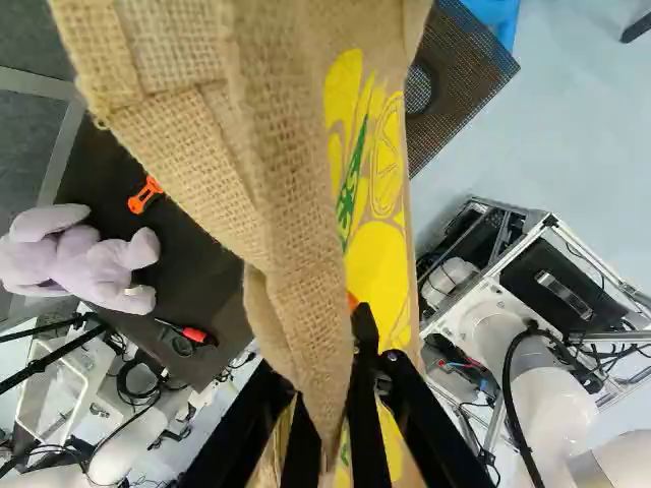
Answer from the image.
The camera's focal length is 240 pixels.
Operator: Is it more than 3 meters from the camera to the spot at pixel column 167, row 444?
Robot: nope
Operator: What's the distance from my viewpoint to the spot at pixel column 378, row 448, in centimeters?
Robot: 8.5 centimeters
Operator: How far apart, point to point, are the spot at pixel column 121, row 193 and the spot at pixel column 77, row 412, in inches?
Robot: 29.1 inches
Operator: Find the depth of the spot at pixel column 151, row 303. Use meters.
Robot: 0.600 meters
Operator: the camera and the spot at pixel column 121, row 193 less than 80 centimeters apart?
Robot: yep
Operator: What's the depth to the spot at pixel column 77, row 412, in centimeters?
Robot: 73.4 centimeters
